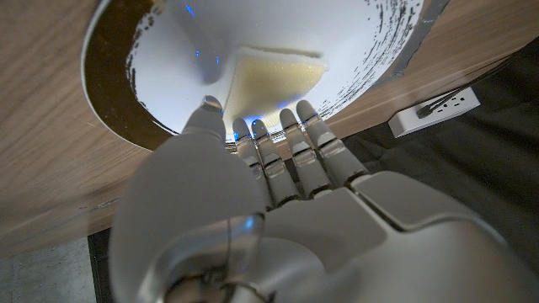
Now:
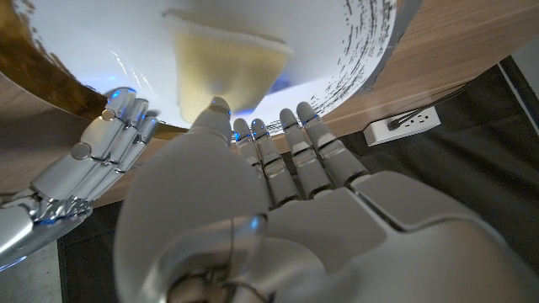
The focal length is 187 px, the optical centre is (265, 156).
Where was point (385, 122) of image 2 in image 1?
[413, 110]
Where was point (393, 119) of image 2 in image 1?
[423, 105]
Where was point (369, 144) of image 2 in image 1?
[396, 135]
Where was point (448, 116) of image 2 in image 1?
[489, 95]
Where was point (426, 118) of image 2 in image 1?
[462, 100]
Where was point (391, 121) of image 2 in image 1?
[420, 108]
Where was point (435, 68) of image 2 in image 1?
[478, 41]
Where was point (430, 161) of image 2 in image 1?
[469, 147]
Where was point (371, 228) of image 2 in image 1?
on the gripper
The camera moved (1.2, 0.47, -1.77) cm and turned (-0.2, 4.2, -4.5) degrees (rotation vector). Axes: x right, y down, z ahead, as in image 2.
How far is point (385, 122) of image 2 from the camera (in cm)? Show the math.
In image 1: (413, 110)
Lens distortion: small
Without the rotation = (413, 110) rotated by (0.2, -4.2, 4.5) degrees = (395, 122)
Shift in x = 395 - 385 = 10 px
Pixels from centre = 395 - 265 = 130 px
Depth = (focal length * move right - pixels from centre * move ahead) / shift = (187 * 1.2 - 130 * (-1.77)) / 10 = (224.4 - (-230.1)) / 10 = 454.5 / 10 = 45.5 cm
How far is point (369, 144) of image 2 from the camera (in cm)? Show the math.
In image 1: (396, 135)
Lens distortion: small
Without the rotation = (396, 135) rotated by (0.2, -4.2, 4.5) degrees = (378, 145)
Shift in x = 378 - 369 = 9 px, too small to triangulate
Depth: about 51.0 cm
